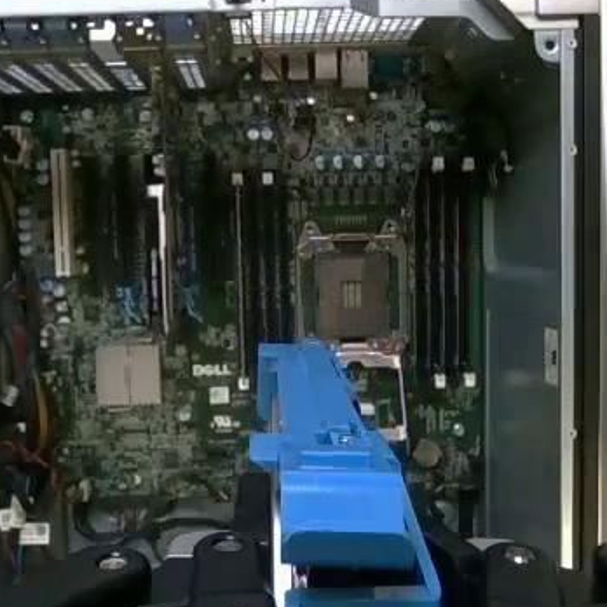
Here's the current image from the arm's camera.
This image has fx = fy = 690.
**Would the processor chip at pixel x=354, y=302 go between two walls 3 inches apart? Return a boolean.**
true

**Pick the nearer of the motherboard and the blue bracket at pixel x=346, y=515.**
the blue bracket

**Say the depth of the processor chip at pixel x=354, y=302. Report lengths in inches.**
19.2 inches

